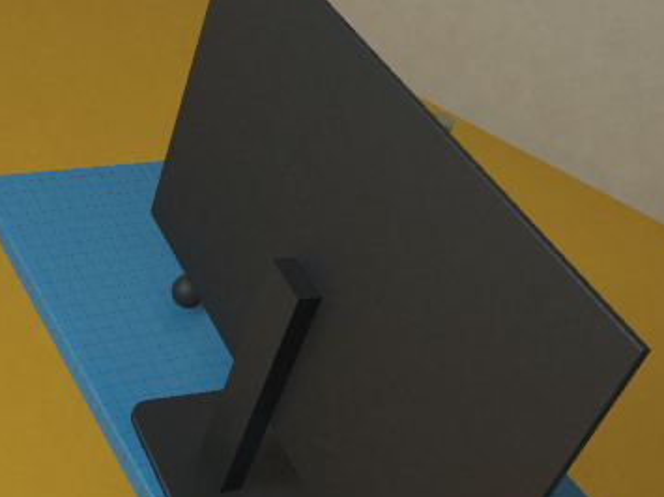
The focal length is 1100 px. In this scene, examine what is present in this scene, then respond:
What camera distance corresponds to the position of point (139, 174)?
153.8 centimetres

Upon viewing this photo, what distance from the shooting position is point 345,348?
38.03 inches

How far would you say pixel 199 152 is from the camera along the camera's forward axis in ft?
3.852

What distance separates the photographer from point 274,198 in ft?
3.445

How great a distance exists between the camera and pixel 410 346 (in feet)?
2.915

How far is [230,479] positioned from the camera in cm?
111.8

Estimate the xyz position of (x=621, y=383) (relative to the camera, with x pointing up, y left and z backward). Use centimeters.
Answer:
(-8.5, -17.9, -71.5)

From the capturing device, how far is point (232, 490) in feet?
3.721

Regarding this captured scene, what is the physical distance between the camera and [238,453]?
109.3 cm

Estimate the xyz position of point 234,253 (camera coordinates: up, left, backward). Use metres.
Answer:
(-0.005, 0.100, -1.122)

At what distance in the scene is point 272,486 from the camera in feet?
3.798

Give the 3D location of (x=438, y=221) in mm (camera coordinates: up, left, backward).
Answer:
(20, -79, -850)
